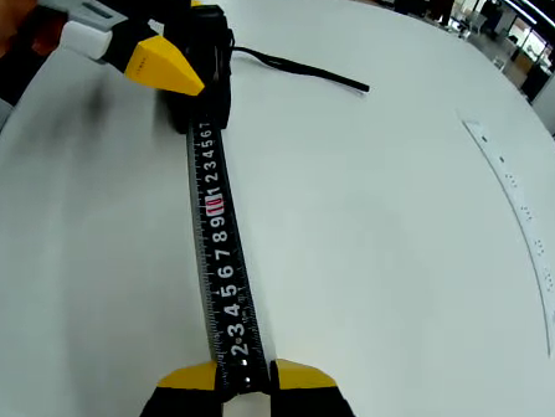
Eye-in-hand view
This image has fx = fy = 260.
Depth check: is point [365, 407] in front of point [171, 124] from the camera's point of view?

Yep

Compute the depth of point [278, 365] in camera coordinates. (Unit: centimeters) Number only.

9.0

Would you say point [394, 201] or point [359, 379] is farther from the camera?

point [394, 201]

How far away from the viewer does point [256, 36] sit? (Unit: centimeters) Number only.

27.5

